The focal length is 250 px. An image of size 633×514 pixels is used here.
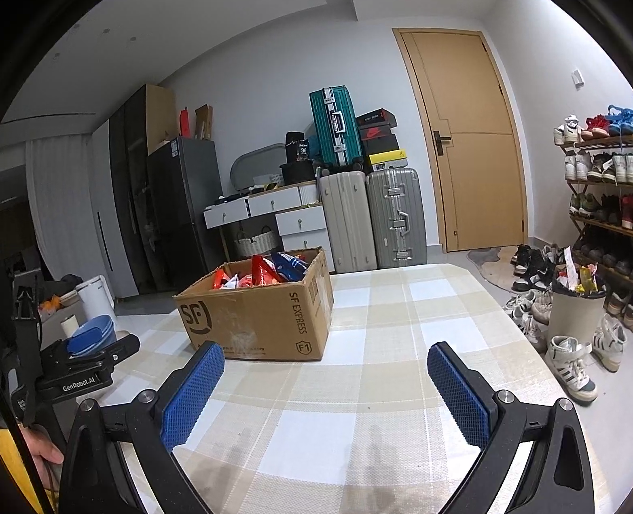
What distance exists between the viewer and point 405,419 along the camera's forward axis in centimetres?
17.0

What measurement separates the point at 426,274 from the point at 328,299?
0.748 feet

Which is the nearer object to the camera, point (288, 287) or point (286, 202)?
point (288, 287)

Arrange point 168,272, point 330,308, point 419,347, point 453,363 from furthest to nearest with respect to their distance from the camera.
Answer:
point 168,272 → point 330,308 → point 419,347 → point 453,363

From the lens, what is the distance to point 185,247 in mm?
2095

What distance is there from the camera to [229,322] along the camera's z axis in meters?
0.301

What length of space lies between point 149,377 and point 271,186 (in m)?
1.680

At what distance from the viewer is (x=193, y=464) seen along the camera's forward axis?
146 mm

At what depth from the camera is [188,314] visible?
31.5 cm

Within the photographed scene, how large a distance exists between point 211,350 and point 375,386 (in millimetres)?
189

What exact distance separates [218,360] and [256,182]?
7.309 feet

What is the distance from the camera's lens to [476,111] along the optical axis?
167.7cm

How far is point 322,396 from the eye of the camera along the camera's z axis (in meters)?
0.223

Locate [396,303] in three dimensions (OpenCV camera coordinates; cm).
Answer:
(13.1, 7.5, 38.8)

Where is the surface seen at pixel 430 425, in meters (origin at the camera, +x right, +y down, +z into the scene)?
(0.096, 0.140, 0.157)

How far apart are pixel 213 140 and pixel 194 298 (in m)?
2.539

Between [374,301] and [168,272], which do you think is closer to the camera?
[374,301]

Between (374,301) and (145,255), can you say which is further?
(145,255)

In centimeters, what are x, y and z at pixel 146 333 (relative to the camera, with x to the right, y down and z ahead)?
(-38.5, 16.2, 44.2)

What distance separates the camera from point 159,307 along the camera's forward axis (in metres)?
2.027

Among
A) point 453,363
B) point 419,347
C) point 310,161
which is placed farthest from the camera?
point 310,161

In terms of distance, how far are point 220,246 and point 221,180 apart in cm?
70.6

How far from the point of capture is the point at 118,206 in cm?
232.5
